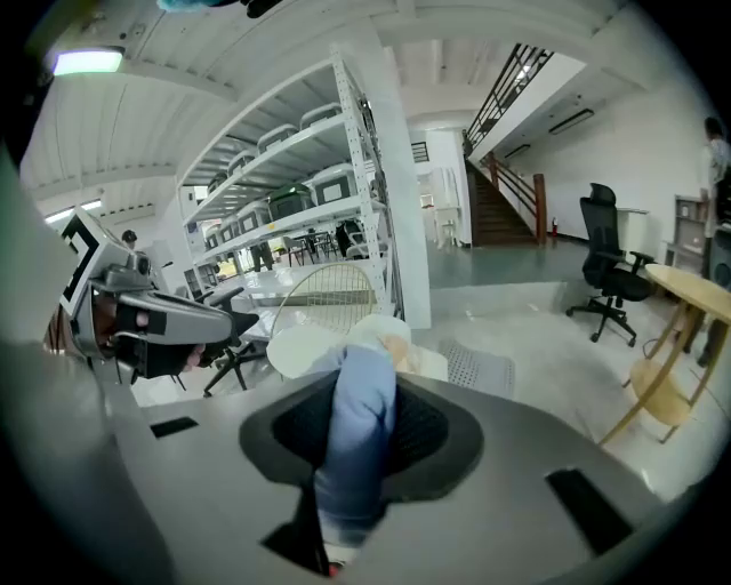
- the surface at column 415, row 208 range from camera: 1086 millimeters.
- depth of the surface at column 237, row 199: 1264 millimeters.
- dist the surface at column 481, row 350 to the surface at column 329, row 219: 1548 millimeters.
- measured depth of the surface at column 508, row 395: 665 millimeters.
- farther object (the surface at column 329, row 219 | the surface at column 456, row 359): The surface at column 329, row 219.
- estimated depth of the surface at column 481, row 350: 1016 millimeters.
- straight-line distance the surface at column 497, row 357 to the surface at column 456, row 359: 278 millimeters.
